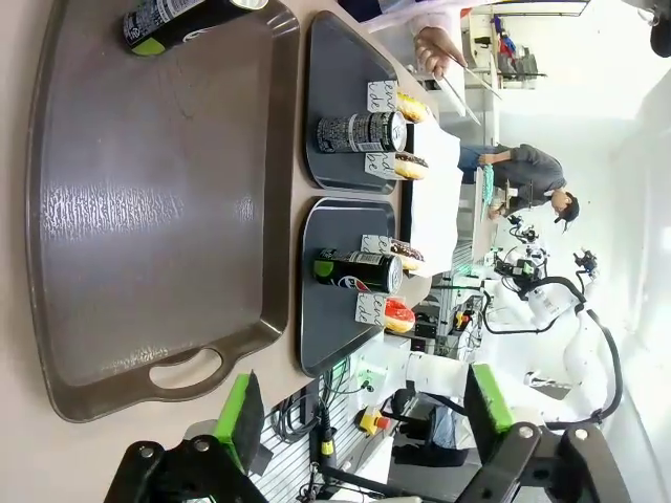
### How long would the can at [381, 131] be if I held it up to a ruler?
About 11.6 centimetres

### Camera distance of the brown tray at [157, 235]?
About 29.8 centimetres

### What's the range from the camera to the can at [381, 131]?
About 43.6 centimetres

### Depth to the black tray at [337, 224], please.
About 57.9 centimetres

